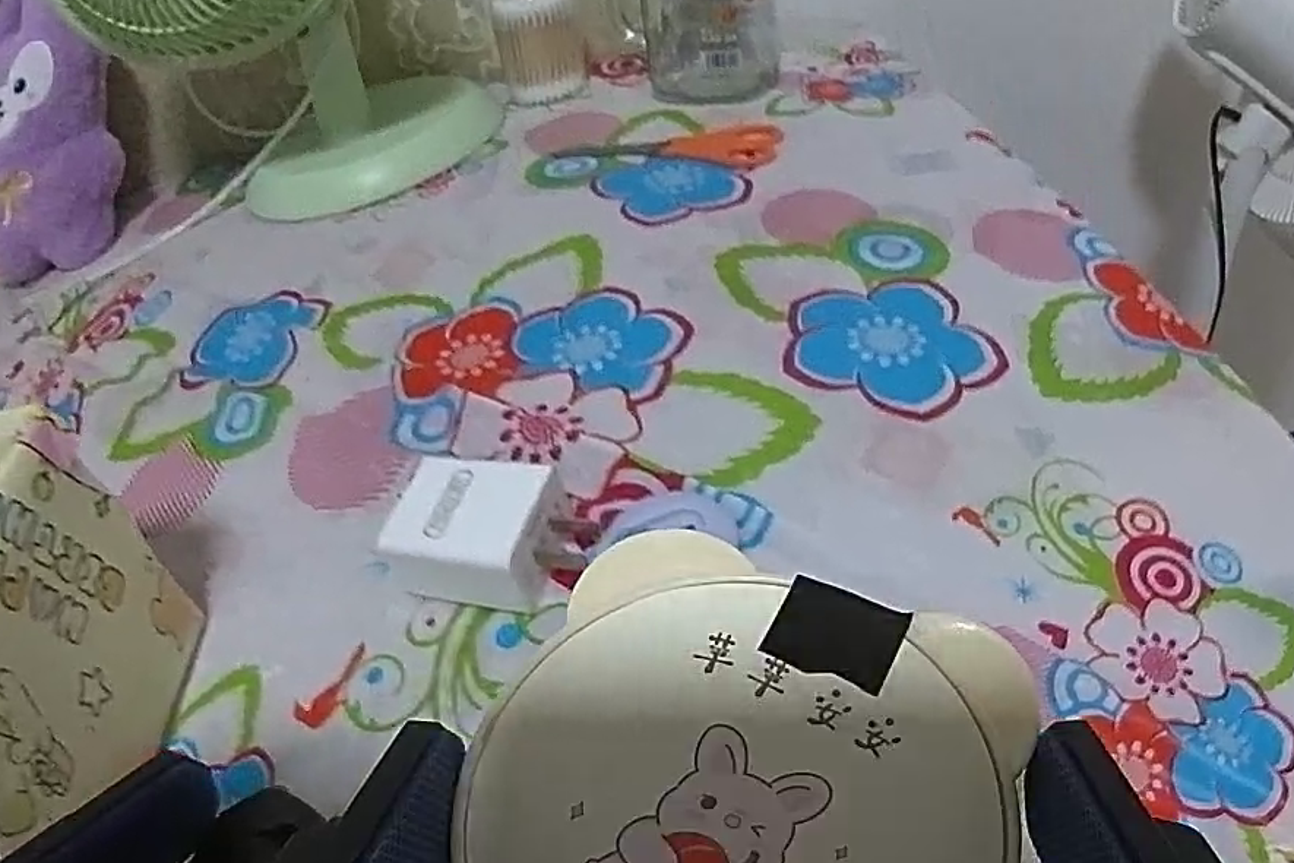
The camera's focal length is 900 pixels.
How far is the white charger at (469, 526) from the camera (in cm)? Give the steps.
Physical span ≈ 4.2 cm
Opposite edges: (458, 601), (480, 461)
Span in pixels = √((480 − 458)² + (601 − 461)²) = 142 px
Distance = focal length × physical span ÷ span in pixels = 900 × 4.2 ÷ 142 = 26.6 cm
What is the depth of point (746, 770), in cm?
11.2
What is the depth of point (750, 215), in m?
0.399
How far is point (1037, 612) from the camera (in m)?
0.239
